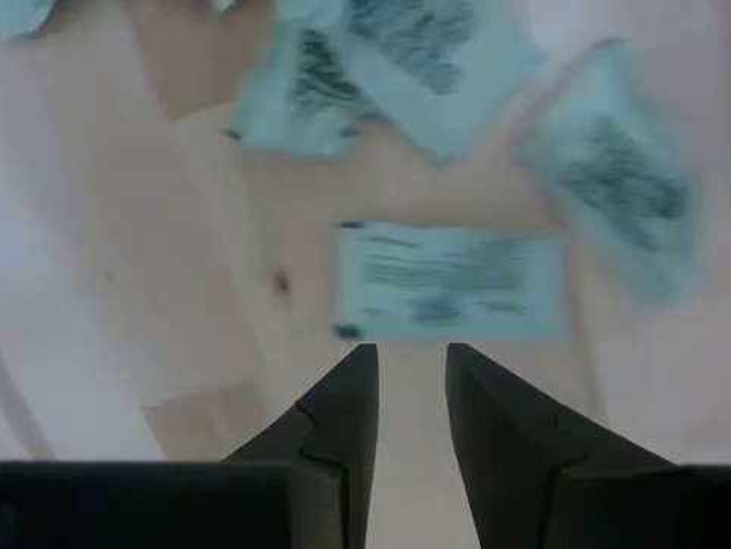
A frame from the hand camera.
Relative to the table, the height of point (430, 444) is 0.0cm.
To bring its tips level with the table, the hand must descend 2.6cm.
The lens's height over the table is 12.4cm.
